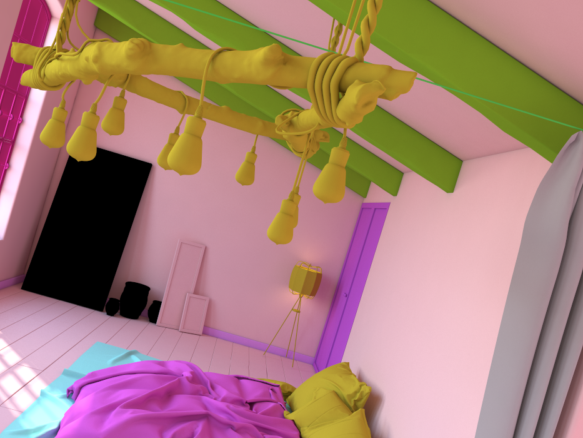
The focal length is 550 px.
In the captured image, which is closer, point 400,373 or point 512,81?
point 512,81

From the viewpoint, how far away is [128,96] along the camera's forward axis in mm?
8112

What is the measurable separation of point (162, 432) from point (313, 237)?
484 centimetres

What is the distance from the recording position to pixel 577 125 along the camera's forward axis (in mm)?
2706

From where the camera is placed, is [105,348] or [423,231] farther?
[105,348]

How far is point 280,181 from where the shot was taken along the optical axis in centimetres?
831

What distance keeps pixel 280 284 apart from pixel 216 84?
3085 millimetres

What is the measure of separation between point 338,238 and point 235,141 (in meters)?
2.11

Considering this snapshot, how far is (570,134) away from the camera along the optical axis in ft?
8.88

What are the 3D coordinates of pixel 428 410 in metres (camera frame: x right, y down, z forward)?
(0.96, 1.34, 3.87)

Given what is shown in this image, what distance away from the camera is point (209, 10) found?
453 cm

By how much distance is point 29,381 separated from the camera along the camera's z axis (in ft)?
15.9

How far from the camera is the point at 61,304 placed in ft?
24.6

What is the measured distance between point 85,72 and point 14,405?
337 centimetres

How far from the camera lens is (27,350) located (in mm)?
5526

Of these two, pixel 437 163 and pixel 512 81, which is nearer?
pixel 512 81

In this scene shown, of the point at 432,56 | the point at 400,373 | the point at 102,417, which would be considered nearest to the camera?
the point at 432,56

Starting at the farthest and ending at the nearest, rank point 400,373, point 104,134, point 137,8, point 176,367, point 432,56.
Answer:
point 104,134, point 137,8, point 176,367, point 400,373, point 432,56

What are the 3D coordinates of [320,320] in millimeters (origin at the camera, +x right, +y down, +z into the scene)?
(446, 1536, 8404)

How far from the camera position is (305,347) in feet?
27.6

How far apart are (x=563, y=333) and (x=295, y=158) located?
242 inches

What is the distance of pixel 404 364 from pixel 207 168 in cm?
466

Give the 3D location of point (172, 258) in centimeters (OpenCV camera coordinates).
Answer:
(-177, 58, 821)
